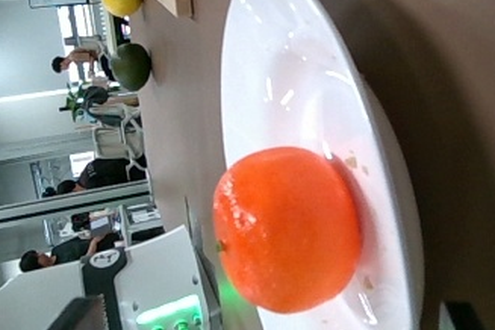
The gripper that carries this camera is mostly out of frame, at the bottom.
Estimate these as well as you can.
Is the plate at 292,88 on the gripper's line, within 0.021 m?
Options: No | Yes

No

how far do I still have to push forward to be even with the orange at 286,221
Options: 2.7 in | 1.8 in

2.7 in

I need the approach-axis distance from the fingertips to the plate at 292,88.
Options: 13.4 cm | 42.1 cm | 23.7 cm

13.4 cm

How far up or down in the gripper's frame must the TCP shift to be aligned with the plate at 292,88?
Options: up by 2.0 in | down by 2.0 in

up by 2.0 in

